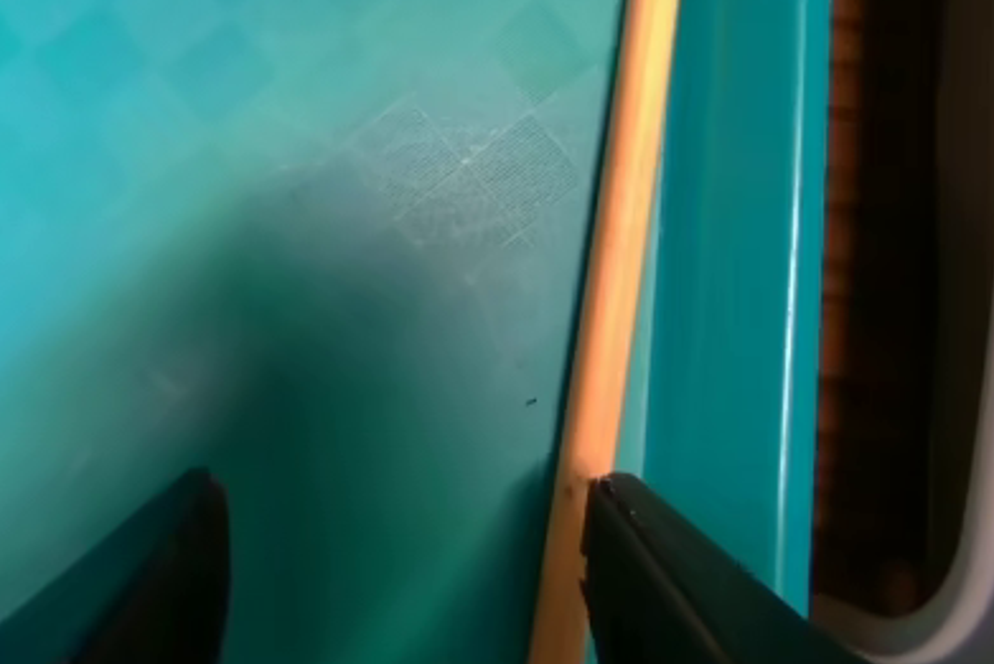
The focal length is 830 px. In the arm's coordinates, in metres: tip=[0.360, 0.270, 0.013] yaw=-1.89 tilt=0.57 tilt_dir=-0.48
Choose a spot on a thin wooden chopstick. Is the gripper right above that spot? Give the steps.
Thin wooden chopstick: at (621, 220)
Going straight down, the gripper lands at: (391, 491)
Offset right in the image ~ 0.031 m
Offset up in the image ~ 0.036 m
Image right, in the arm's axes = (cos(yaw), sin(yaw)) = (cos(-1.89), sin(-1.89)) = (-0.314, -0.949)
Image up, in the arm's axes = (-sin(yaw), cos(yaw)) = (0.949, -0.314)
Move = offset right * image right + offset up * image up = 0.031 * (-0.314, -0.949) + 0.036 * (0.949, -0.314) = (0.024, -0.041) m
Target = tip + move = (0.360, 0.270) + (0.024, -0.041) = (0.384, 0.229) m
Length of the move = sqrt(0.024**2 + (-0.041)**2) = 0.048 m
Lined up (within 0.02 m)? 0.048 >= 0.02, so no
